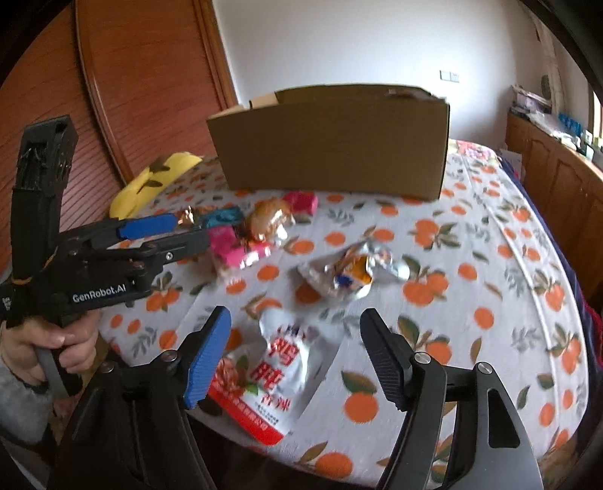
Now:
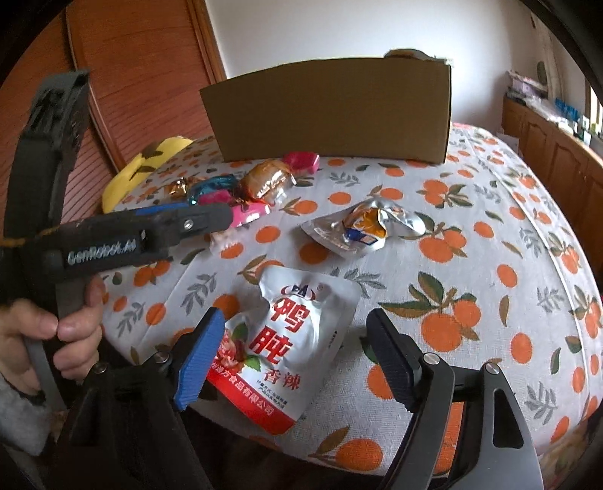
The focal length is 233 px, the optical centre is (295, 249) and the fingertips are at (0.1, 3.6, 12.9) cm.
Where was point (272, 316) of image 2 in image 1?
[269, 352]
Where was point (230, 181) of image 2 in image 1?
[235, 214]
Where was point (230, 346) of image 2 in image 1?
[233, 373]
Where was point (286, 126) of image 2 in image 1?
[289, 161]
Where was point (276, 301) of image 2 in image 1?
[273, 340]
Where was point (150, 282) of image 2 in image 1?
[162, 308]
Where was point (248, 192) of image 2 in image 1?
[251, 233]
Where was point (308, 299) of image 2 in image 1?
[299, 338]
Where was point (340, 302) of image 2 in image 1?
[325, 344]
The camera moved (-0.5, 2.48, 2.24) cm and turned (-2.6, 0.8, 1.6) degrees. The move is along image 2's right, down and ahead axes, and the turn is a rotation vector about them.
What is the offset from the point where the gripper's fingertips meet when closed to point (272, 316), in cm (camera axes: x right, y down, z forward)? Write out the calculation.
Same point in image 1: (269, 352)
Lens distortion: too large to triangulate
Depth by eye ≈ 11.6 cm
Right of the camera ≈ -1.2 cm
Down from the camera ≈ 3.5 cm
From the fingertips = (right, down, depth) − fingertips = (-1.2, 3.5, 11.6) − (0.1, 3.6, 12.9) = (-1.3, -0.1, -1.3) cm
Between the fingers? yes
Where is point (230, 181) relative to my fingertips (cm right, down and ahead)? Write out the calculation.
Same point in image 1: (235, 214)
Lens distortion: too large to triangulate
Depth by eye ≈ 25.8 cm
Right of the camera ≈ -7.7 cm
Down from the camera ≈ -8.0 cm
From the fingertips = (right, down, depth) − fingertips = (-7.7, -8.0, 25.8) − (0.1, 3.6, 12.9) = (-7.8, -11.6, 12.9) cm
Between the fingers? no
